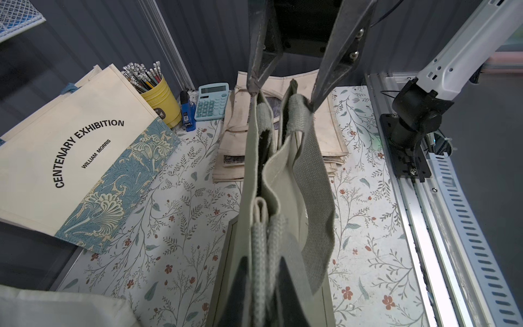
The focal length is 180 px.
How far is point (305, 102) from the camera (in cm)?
14.1
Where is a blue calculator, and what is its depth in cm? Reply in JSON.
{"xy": [213, 93], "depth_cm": 68.4}
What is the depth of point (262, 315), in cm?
6.5
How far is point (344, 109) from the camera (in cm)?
57.9
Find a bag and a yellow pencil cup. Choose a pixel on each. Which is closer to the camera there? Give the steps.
Bag: at (86, 154), depth ≈ 41.5 cm
Yellow pencil cup: at (158, 97), depth ≈ 53.0 cm
Depths: 41.5 < 53.0
Closer: bag
